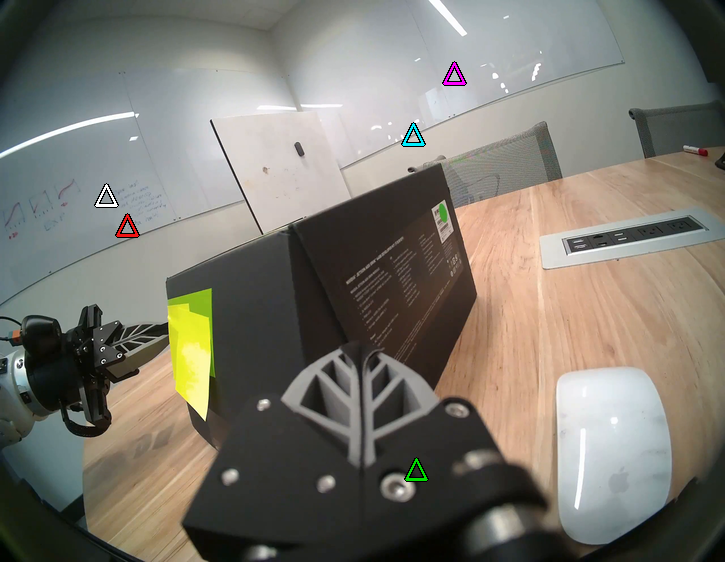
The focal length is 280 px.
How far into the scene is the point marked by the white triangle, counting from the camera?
4.8 feet.
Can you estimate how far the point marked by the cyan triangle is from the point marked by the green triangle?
9.3 feet.
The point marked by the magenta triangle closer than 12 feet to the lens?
Yes.
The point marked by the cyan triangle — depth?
8.2 feet.
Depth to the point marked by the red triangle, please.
5.1 feet.
